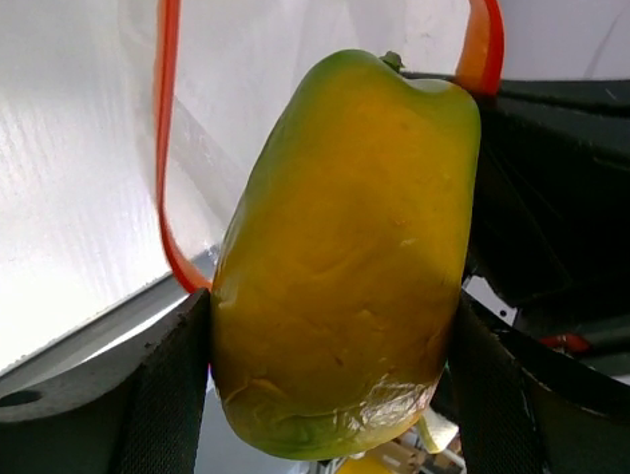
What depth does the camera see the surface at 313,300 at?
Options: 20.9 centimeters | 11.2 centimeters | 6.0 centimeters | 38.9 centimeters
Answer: 11.2 centimeters
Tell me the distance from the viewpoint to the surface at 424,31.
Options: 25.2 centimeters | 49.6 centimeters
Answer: 49.6 centimeters
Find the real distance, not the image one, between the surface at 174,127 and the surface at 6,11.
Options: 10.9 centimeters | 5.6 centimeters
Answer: 10.9 centimeters
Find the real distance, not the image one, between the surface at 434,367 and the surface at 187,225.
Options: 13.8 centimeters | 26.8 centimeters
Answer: 26.8 centimeters
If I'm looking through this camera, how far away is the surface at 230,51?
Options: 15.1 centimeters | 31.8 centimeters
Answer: 31.8 centimeters
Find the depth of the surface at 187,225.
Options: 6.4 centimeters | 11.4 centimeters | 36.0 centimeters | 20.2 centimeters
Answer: 36.0 centimeters
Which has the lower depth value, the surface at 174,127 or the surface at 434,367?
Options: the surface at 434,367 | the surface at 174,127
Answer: the surface at 434,367
